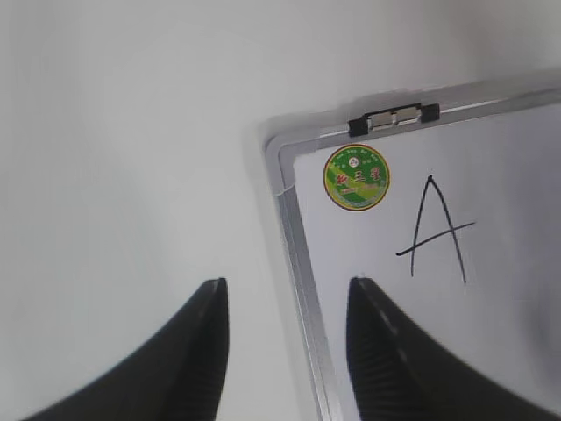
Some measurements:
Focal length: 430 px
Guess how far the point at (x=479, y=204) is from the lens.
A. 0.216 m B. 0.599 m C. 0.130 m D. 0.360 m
D. 0.360 m
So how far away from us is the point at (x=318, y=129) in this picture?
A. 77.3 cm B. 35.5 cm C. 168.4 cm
B. 35.5 cm
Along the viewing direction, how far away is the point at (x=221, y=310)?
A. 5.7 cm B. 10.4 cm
B. 10.4 cm
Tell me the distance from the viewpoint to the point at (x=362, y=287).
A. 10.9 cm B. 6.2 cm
A. 10.9 cm
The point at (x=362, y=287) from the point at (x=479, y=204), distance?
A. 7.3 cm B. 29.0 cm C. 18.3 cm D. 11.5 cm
B. 29.0 cm
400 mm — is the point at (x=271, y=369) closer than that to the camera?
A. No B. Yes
B. Yes
